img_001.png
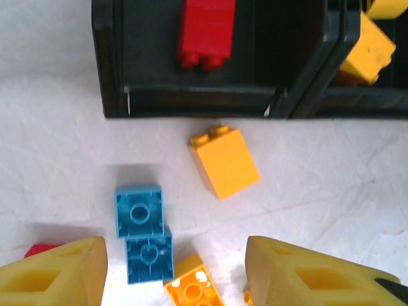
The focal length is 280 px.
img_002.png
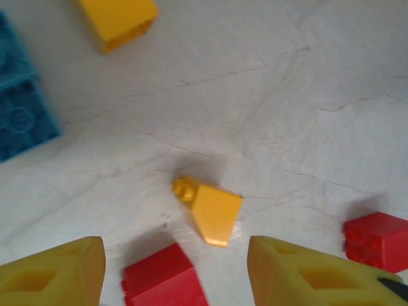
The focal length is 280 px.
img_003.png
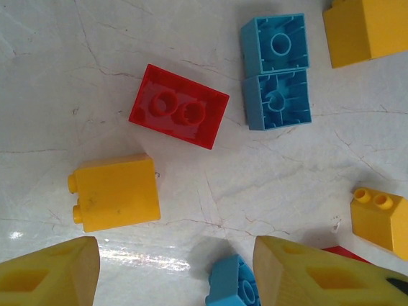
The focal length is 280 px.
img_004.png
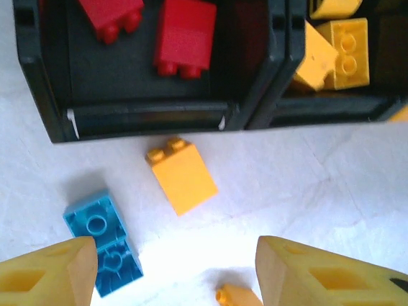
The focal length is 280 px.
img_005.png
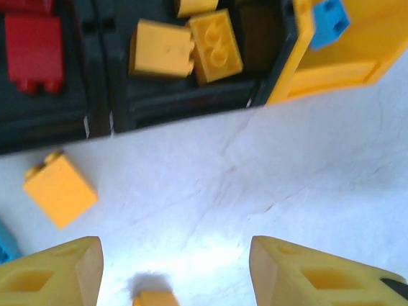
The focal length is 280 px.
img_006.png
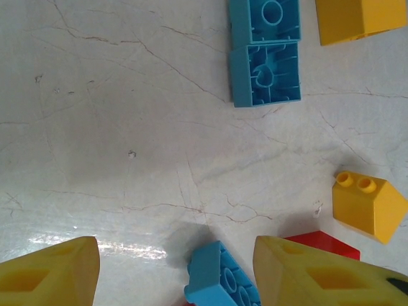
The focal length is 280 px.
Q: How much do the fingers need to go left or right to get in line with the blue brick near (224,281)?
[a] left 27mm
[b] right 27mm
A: b
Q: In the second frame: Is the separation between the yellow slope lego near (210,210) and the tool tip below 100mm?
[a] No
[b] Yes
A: b
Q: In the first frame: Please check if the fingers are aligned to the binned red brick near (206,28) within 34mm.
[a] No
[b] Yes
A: a
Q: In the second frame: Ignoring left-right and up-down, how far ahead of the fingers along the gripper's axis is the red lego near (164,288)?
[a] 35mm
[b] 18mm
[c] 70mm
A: a
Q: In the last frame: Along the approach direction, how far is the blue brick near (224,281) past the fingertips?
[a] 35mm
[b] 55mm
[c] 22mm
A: a
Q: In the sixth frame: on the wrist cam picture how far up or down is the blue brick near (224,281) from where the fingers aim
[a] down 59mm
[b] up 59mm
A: a
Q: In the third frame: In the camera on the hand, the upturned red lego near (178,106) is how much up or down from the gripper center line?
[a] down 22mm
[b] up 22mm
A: b
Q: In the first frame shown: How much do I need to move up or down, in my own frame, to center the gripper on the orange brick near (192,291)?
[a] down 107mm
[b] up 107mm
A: a
